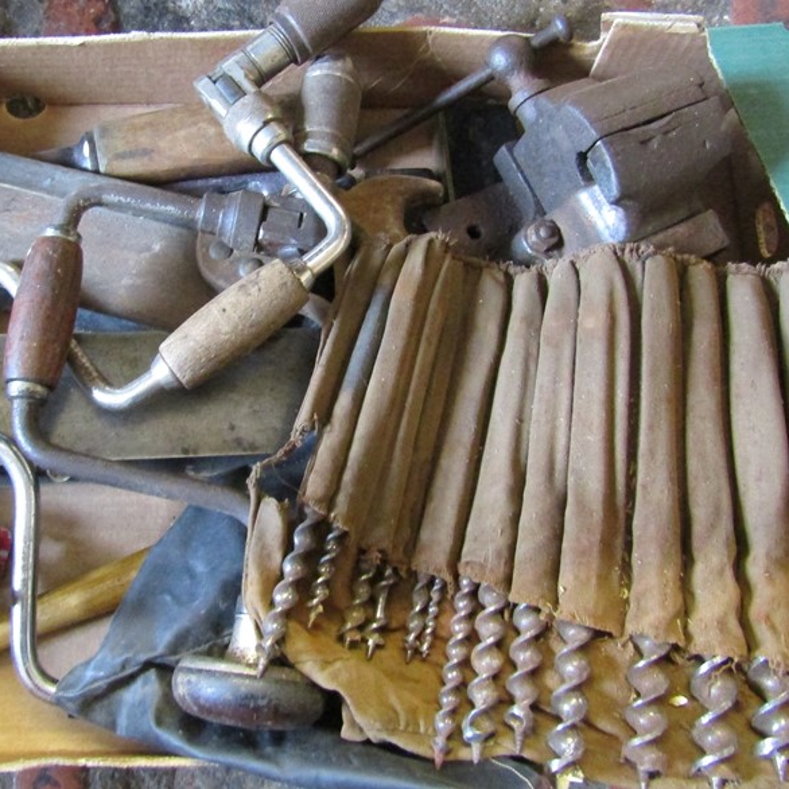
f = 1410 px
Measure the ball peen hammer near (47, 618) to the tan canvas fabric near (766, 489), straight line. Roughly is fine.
Around 0.37 metres.

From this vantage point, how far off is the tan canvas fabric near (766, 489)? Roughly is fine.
Around 0.63 metres.

